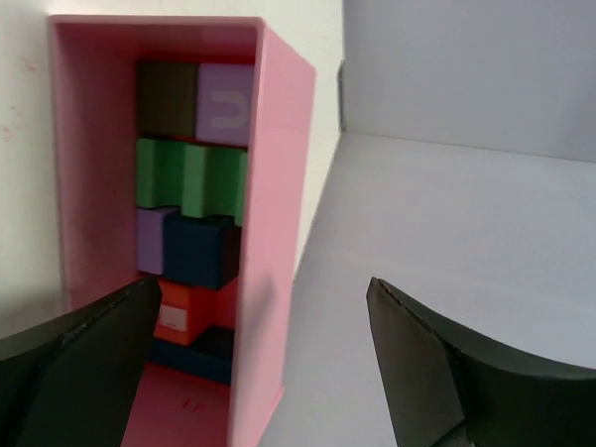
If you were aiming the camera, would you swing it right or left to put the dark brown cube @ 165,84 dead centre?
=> Left.
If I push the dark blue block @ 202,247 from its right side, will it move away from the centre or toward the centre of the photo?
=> Away from the centre.
